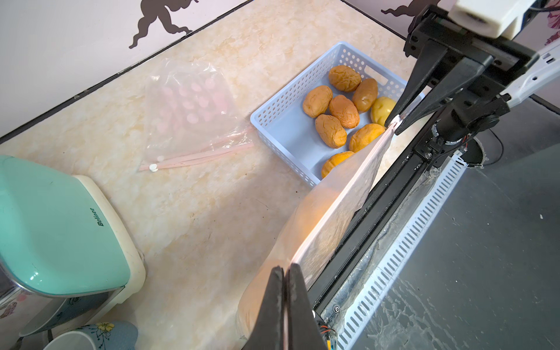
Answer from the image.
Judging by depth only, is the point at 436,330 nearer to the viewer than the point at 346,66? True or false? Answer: True
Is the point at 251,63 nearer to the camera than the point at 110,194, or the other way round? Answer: point at 110,194
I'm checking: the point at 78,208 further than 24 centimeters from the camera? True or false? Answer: True
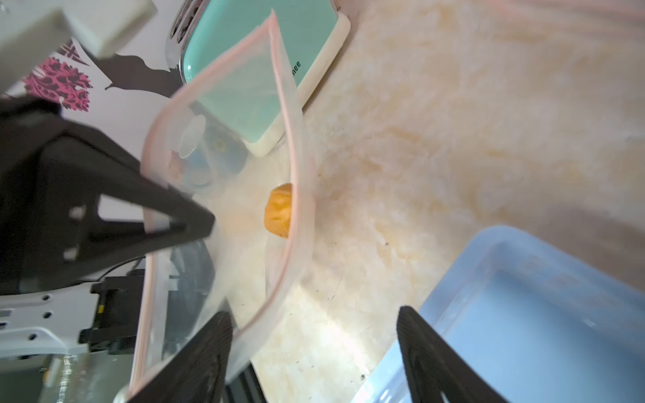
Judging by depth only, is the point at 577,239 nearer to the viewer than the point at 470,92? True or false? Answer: True
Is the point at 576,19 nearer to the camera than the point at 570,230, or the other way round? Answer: point at 570,230
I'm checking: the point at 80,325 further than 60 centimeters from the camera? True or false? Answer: False
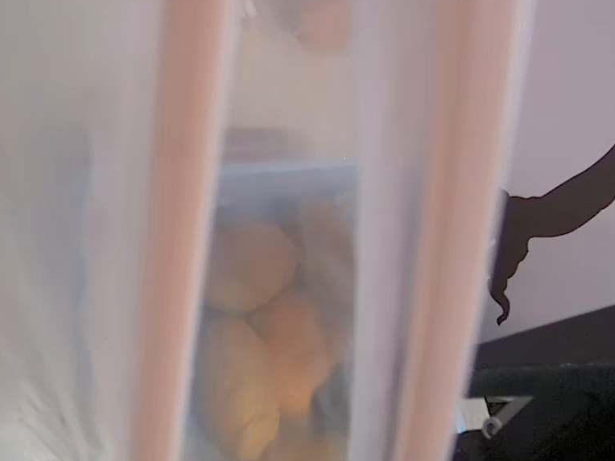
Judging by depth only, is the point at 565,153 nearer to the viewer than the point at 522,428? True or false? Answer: False
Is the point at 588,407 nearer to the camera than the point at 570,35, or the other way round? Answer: point at 588,407
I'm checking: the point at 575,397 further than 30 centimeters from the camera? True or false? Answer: False
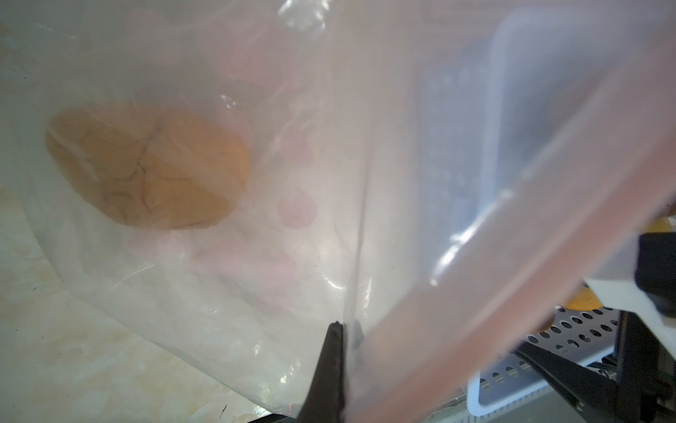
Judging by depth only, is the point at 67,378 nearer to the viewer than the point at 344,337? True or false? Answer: False
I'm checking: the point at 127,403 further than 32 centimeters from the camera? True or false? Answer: False
